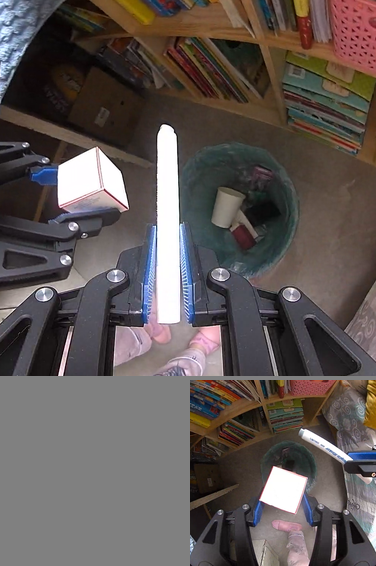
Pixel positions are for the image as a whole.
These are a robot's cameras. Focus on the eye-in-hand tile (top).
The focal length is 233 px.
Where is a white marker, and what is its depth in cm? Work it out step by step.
Location: (167, 215)
Edge pixels: (156, 224), (180, 224)
Span in the image = 180 - 156 = 24 px
Actual span ~ 1.2 cm
Depth = focal length * actual span / span in the image = 233 * 1.2 / 24 = 11.6 cm
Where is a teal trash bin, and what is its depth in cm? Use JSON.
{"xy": [278, 170], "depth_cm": 35.4}
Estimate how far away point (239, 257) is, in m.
0.421
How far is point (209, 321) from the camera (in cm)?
6.4
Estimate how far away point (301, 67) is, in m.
0.373
